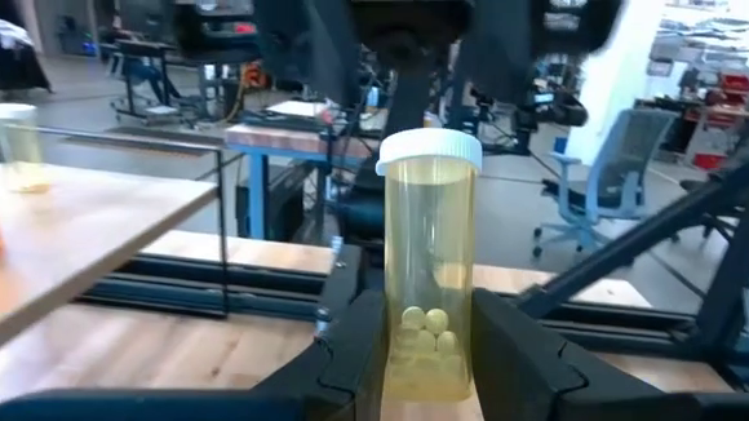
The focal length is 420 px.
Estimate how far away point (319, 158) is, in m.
1.401
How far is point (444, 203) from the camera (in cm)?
10.3
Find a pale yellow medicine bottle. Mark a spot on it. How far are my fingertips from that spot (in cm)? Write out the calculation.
Where the fingertips would meet: at (434, 309), depth ≈ 11.0 cm
Pale yellow medicine bottle: at (430, 246), depth ≈ 10.3 cm
Ahead = object depth − fingertip depth = 10.3 − 11.0 = -0.7 cm
Right of the fingertips ≈ -0.1 cm
Down from the fingertips ≈ -1.7 cm
Total distance = √(ahead² + right² + down²) = √((-0.7)² + (-0.1)² + (-1.7)²) = 1.8 cm
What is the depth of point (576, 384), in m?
0.060
